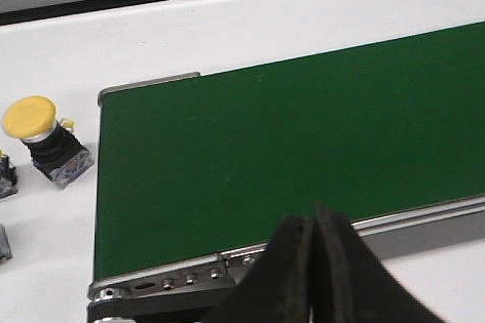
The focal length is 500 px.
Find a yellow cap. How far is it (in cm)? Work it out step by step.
Position in the image: (29, 118)
Edge pixels: (3, 116), (53, 116)
Size in the image = 53 - 3 = 50 px
Real size ≈ 3.6 cm
Distance = focal length * real size / size in the image = 500 * 3.6 / 50 = 36.0 cm
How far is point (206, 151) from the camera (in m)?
0.351
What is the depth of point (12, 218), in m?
0.404
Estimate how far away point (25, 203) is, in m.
0.412
